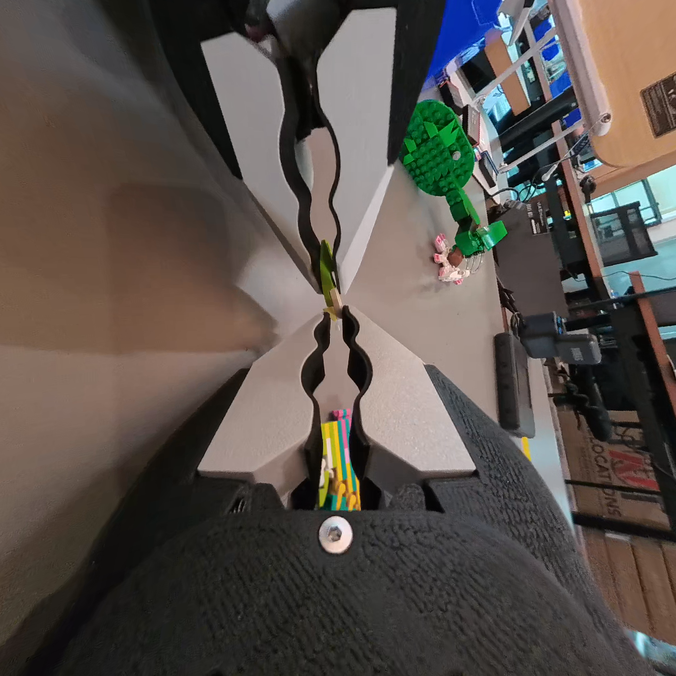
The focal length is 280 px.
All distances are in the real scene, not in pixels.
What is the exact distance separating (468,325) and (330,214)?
0.223m

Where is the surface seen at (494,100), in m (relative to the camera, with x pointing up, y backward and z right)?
(1.063, -1.272, 0.703)

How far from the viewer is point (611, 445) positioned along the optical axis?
2826mm

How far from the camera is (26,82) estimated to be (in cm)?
10.8

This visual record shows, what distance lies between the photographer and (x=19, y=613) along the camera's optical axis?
0.082m

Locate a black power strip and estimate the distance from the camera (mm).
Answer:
(512, 380), 353 mm

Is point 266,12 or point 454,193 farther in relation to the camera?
point 454,193

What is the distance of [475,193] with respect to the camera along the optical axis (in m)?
0.477

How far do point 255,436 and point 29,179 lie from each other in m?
0.126

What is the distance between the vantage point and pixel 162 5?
0.089 m

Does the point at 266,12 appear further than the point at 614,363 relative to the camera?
No

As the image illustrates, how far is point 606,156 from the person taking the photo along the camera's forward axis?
426 millimetres

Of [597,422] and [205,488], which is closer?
[205,488]

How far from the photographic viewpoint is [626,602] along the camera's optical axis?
2.513 metres

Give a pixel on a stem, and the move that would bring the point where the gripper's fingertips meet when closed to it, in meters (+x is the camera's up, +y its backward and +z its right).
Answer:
(462, 208), offset (0.129, -0.158, 0.137)

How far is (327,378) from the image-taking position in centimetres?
17.8

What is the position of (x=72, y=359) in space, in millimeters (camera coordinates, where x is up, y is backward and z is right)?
(-8, -101, -94)

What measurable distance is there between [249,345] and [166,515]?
0.097 meters

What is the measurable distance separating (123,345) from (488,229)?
0.327m
